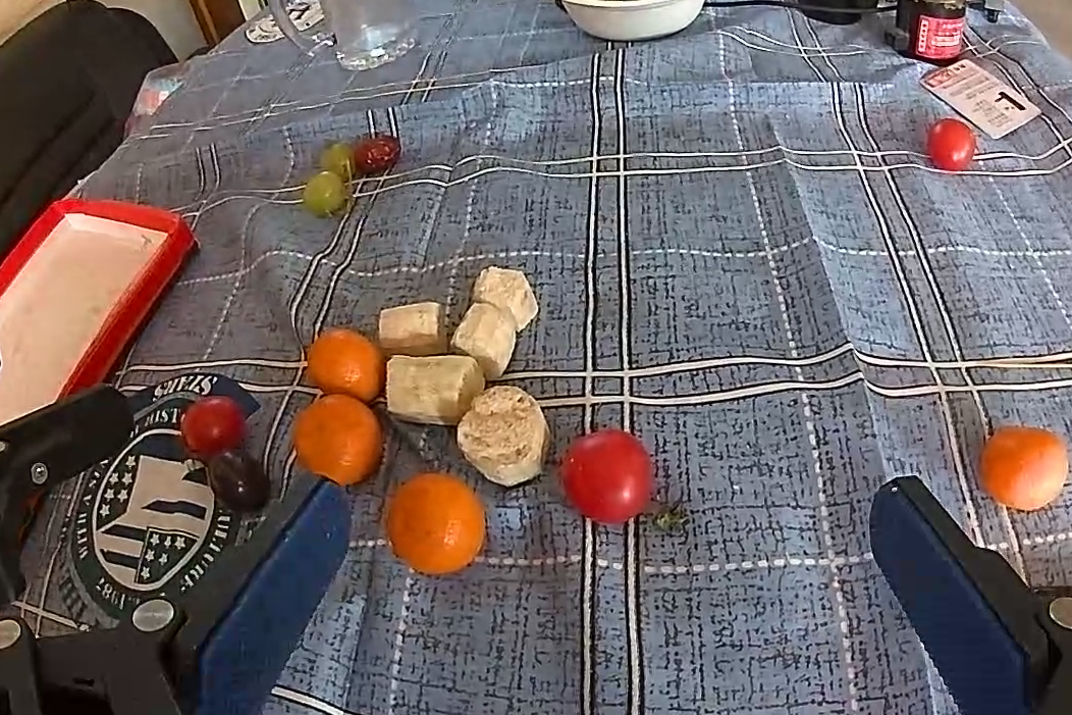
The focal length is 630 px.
<question>Is the list [the red tomato at <603, 464>, the orange fruit at <434, 524>] already sorted by image x from largest to smallest, with x growing rightward?</question>
<answer>Yes.</answer>
<question>Would a robot that believes the orange fruit at <434, 524> is further left than the red tomato at <603, 464> in this view be mistaken?</question>
<answer>No.</answer>
